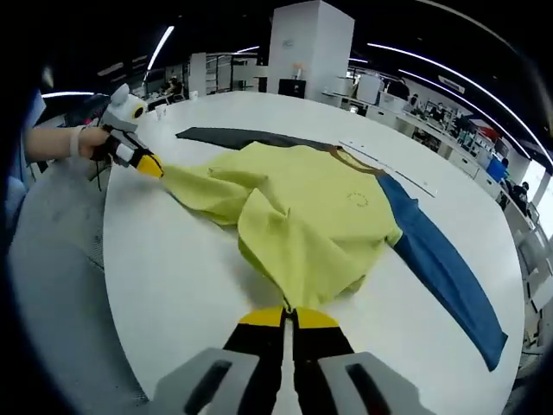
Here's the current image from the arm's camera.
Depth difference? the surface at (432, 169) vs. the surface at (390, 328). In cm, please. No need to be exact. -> 32 centimetres.
